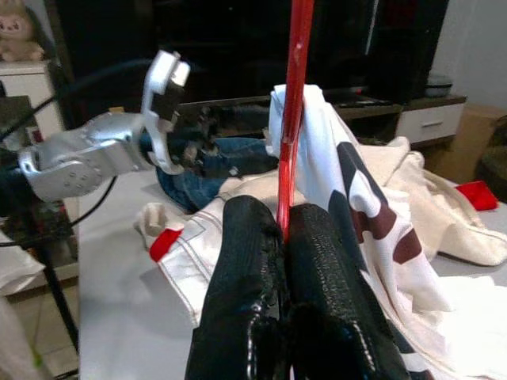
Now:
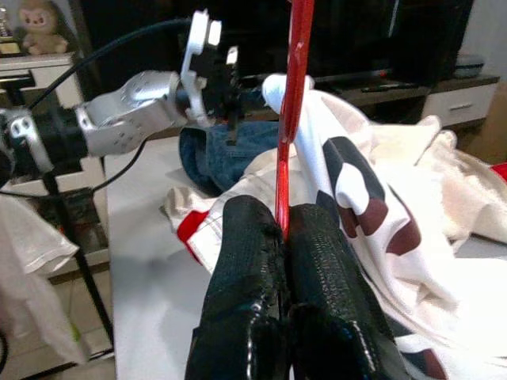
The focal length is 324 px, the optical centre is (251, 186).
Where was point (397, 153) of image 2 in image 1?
hidden
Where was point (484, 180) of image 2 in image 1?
[450, 200]
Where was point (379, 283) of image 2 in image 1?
hidden
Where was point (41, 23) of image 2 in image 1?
[16, 29]
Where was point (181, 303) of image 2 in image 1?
[152, 324]
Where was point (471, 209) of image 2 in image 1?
[438, 228]
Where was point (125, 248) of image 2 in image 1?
[96, 266]
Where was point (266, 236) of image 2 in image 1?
on the gripper
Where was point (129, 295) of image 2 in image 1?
[98, 316]
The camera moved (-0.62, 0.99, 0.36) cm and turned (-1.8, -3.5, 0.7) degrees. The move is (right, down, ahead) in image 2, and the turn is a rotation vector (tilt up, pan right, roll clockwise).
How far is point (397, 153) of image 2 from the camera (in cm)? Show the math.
Match in image 1: hidden, so can't triangulate
Depth ≈ 40.2 cm
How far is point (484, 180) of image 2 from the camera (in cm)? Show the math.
Match in image 1: (450, 200)
Lens distortion: small
Corrected for the turn = (450, 200) rotated by (1.8, 3.5, -0.7) degrees = (478, 188)
Parallax in y = 188 - 180 = 8 px, too small to triangulate
Depth ≈ 49.7 cm
